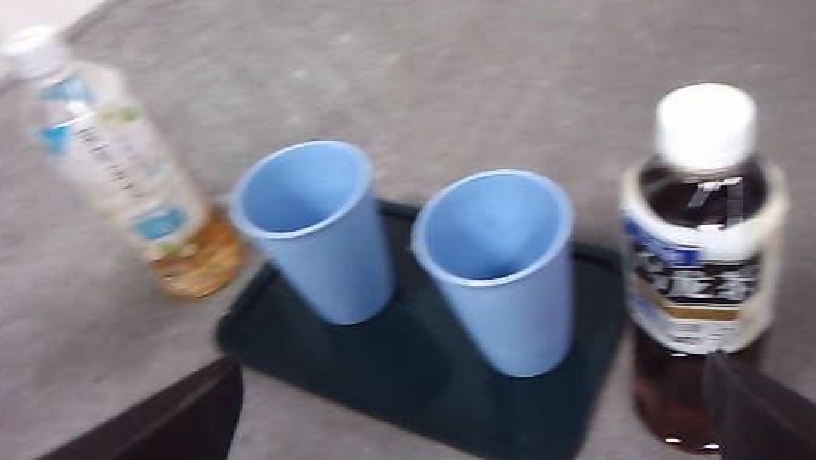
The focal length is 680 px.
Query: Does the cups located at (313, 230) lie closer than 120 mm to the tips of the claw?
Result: nope
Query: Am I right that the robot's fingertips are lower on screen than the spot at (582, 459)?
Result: Nope.
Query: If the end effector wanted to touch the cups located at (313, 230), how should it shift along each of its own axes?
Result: The TCP reaches the cups located at (313, 230) after a tool-frame translation of 9.0 cm left, 7.6 cm down and 24.8 cm forward.
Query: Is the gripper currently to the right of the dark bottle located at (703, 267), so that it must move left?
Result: nope
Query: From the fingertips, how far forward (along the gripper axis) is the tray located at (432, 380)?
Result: 25.2 cm ahead.
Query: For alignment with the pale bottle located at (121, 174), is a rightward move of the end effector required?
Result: nope
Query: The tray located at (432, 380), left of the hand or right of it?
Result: Confirmed: left.
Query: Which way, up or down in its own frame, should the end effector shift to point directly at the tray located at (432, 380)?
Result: In the tool frame, the vertical direction toward the tray located at (432, 380) is down.
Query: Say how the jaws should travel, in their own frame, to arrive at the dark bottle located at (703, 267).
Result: It's 8.7 cm right, 4.1 cm down and 12.9 cm forward in the gripper's frame.
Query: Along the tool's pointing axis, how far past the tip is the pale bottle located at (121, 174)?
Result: 29.9 cm more.
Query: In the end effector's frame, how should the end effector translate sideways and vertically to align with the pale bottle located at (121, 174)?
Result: To line the gripper up with the pale bottle located at (121, 174) in its own frame, it should move 21.7 cm left and 6.0 cm down.
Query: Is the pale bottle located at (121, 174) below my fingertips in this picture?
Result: Nope.
